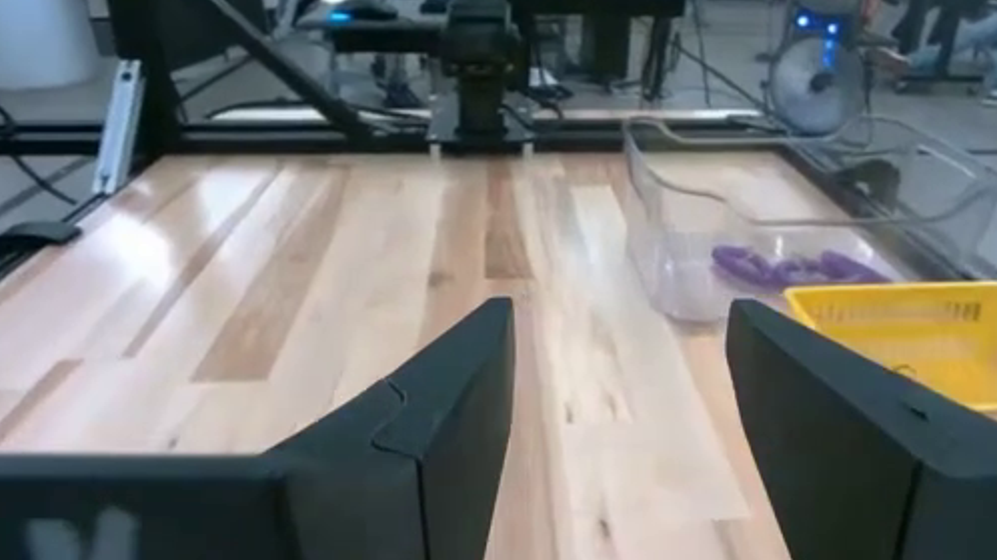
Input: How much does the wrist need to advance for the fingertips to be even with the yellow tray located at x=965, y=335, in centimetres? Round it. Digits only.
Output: 27
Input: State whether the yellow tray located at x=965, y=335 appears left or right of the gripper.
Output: right
